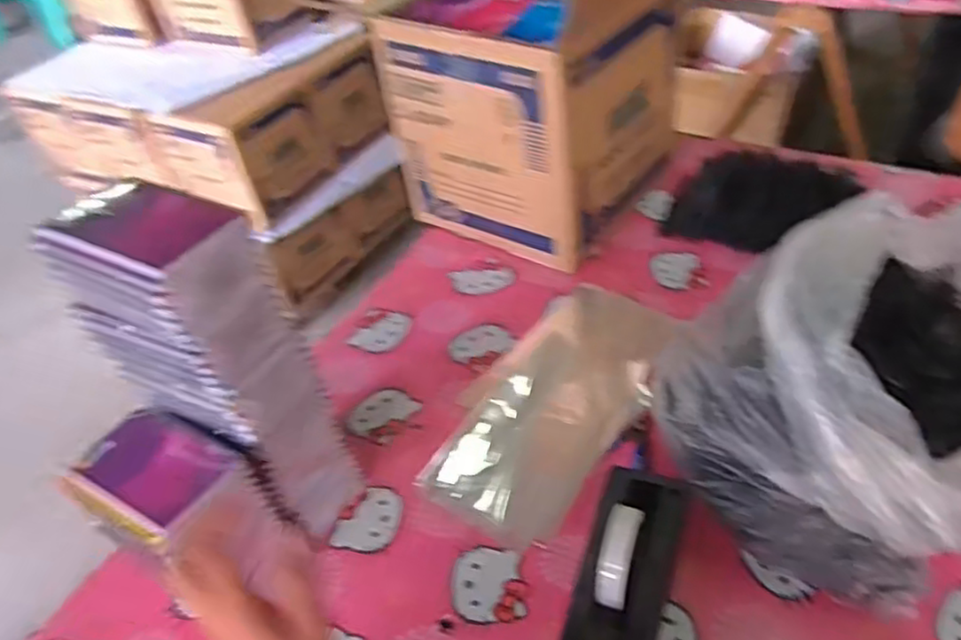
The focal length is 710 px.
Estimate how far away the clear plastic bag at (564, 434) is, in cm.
81.3
